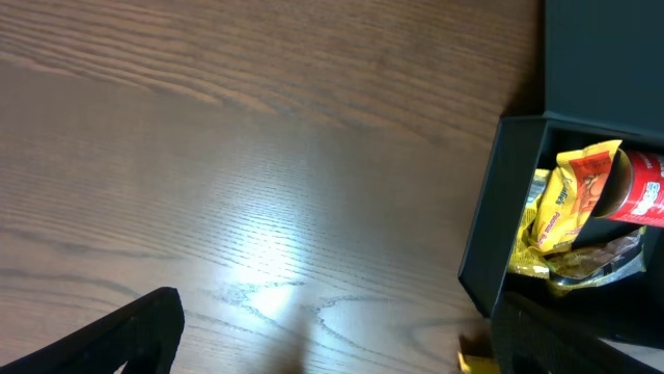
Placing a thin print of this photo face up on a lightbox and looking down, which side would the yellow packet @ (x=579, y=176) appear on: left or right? right
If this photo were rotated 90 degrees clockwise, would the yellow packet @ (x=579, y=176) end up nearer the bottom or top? bottom
